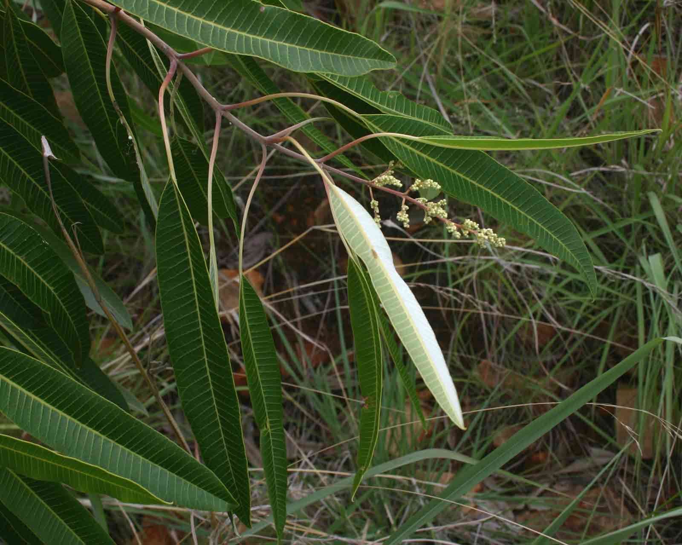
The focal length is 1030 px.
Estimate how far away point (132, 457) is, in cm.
43.4
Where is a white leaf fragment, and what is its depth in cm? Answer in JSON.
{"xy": [395, 298], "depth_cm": 39.5}
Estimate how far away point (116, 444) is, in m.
0.435
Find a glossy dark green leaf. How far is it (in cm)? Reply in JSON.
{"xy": [200, 348], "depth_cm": 46.4}
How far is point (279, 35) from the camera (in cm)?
43.1
